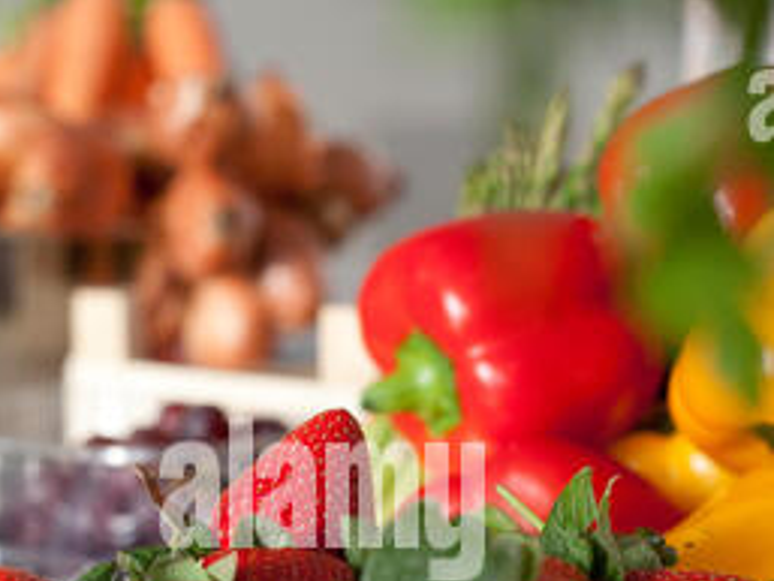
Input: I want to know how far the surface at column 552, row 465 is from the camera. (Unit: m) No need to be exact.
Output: About 0.85 metres
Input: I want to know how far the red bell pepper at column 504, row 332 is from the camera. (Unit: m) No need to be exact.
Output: About 0.89 metres
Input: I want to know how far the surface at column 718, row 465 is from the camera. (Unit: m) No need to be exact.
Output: About 0.87 metres
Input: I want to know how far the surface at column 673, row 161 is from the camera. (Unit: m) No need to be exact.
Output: About 0.34 metres
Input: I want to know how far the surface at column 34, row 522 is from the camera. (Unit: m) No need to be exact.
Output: About 1.04 metres
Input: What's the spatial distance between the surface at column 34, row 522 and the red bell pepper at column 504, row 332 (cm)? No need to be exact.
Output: About 23 centimetres
